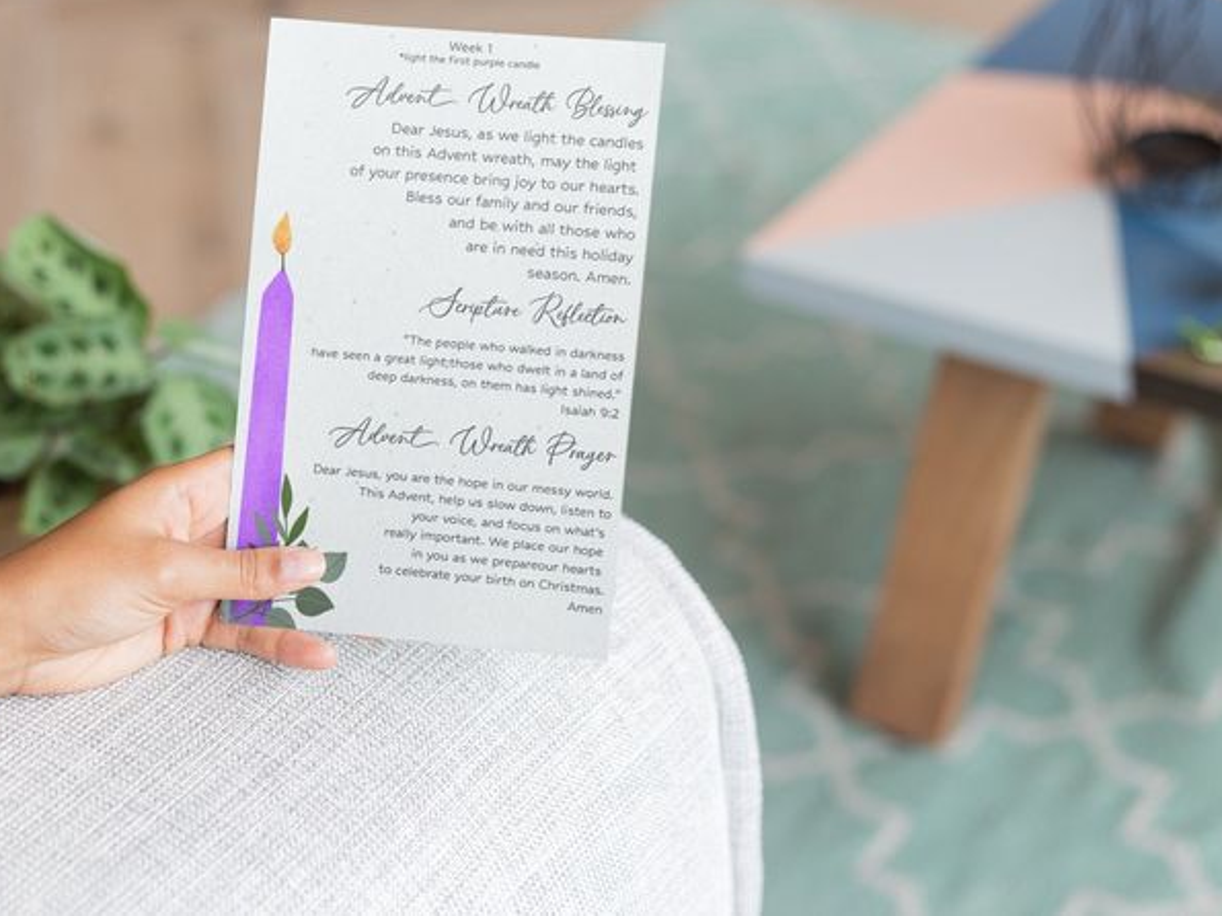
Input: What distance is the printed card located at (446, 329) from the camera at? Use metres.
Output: about 1.01 metres
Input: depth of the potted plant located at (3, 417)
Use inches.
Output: about 55 inches
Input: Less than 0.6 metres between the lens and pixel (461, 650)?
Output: no
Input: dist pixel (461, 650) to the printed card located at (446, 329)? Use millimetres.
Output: about 142 millimetres
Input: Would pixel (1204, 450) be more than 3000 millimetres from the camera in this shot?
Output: no
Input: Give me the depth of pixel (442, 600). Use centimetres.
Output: about 104 centimetres
